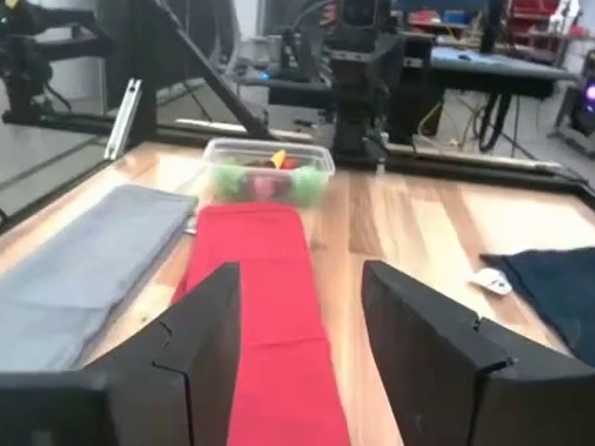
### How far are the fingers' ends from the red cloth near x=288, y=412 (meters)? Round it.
About 0.21 meters.

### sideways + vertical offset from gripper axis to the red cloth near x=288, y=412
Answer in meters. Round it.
Right by 0.01 meters; down by 0.17 meters.

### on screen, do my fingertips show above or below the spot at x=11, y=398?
Above.

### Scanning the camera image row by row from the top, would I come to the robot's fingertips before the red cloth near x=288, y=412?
Yes.

